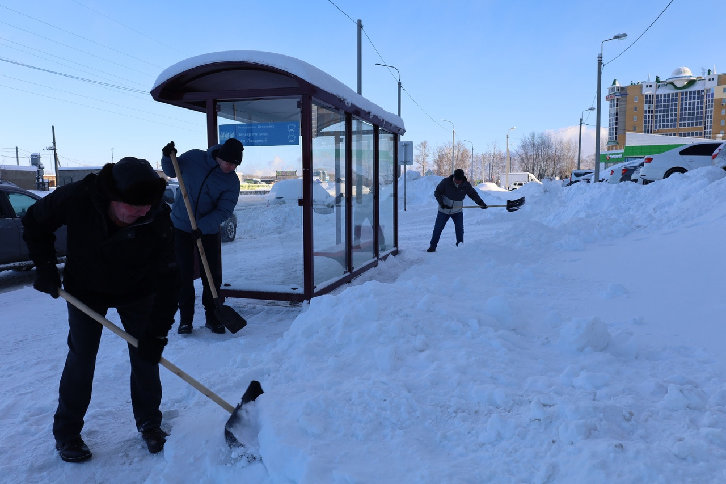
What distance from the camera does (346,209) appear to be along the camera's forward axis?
657 centimetres

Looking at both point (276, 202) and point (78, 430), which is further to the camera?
point (276, 202)

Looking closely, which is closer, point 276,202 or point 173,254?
point 173,254

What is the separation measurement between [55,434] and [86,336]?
0.60 metres

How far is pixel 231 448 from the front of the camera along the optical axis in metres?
2.62

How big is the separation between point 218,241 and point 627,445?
3.99 meters

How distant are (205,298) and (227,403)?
256cm

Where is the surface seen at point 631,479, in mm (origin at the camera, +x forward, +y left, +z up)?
(2012, -1080, -956)

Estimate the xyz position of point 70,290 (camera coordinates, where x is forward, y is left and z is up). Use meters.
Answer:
(2.63, 1.54, -0.25)

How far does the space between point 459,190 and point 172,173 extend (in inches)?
241

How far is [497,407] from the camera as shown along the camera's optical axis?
2730 mm

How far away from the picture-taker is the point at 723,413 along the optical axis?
2641mm

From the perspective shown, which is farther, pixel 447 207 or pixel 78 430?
pixel 447 207

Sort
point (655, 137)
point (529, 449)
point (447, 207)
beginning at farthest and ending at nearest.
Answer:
1. point (655, 137)
2. point (447, 207)
3. point (529, 449)

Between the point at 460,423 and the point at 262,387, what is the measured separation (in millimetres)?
1284

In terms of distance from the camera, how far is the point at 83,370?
2.70m

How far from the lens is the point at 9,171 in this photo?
44594mm

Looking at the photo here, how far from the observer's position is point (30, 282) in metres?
7.91

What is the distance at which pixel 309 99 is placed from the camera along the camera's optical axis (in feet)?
16.9

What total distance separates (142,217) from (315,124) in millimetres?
3337

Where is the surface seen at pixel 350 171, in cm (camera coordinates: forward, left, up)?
(655, 17, 92)

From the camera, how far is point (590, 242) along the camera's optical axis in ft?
27.8

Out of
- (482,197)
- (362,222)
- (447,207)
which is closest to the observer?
(362,222)
